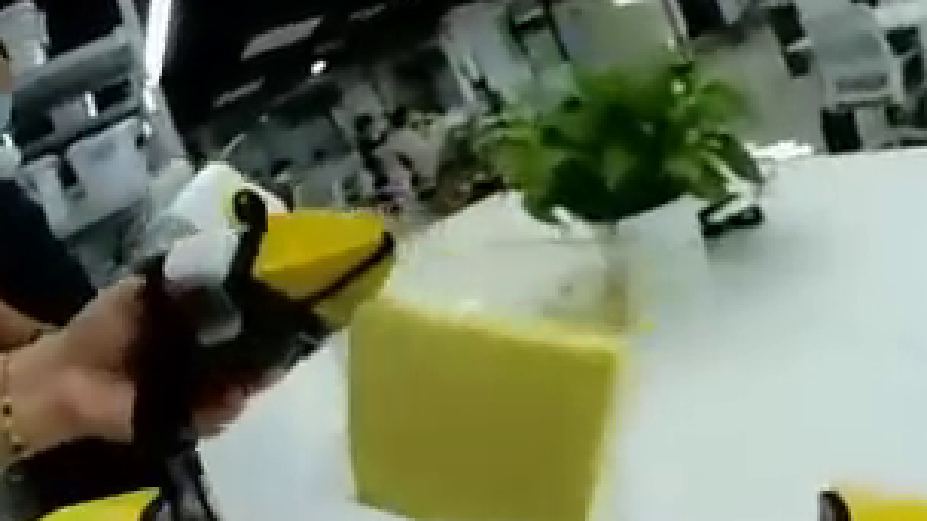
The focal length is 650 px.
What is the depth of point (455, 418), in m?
0.18
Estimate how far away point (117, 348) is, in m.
0.27
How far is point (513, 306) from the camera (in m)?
1.06
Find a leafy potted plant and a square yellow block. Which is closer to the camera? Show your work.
Leafy potted plant: at (641, 147), depth: about 78.1 cm
Square yellow block: at (477, 421), depth: about 18.0 cm
Comparison: 18.0 < 78.1
Answer: square yellow block
